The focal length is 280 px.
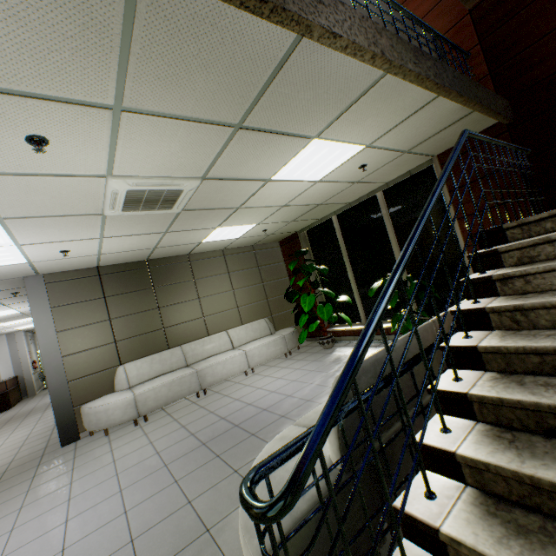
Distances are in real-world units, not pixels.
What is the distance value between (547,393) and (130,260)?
22.4 feet

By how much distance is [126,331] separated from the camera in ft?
20.1

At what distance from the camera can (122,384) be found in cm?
570

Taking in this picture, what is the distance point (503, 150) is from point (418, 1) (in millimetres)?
2990

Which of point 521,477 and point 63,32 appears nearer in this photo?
point 521,477

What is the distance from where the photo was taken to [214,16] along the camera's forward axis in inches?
61.7

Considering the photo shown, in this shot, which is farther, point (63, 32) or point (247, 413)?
point (247, 413)

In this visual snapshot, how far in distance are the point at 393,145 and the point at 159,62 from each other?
3.31 meters

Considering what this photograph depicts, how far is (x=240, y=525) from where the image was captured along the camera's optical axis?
1.48 meters

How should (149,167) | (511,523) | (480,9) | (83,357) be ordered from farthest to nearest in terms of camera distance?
(83,357), (480,9), (149,167), (511,523)

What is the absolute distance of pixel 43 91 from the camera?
1733 millimetres

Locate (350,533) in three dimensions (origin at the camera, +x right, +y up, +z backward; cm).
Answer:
(39, -137, -149)

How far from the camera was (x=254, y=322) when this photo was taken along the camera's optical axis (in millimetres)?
7789

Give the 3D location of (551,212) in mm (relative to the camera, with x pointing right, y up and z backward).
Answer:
(2148, 516, -2186)

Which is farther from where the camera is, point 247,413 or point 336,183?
point 336,183

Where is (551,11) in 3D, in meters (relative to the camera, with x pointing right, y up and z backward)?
(3.51, 3.42, -3.57)

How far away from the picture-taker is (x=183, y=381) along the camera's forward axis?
5.75m

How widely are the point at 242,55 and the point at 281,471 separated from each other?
2686 millimetres

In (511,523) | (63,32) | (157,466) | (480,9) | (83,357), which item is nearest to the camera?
(511,523)

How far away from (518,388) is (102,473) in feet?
15.4

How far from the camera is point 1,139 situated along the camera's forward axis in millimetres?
2004

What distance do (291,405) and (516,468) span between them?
131 inches

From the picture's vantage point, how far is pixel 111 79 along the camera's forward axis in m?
1.78
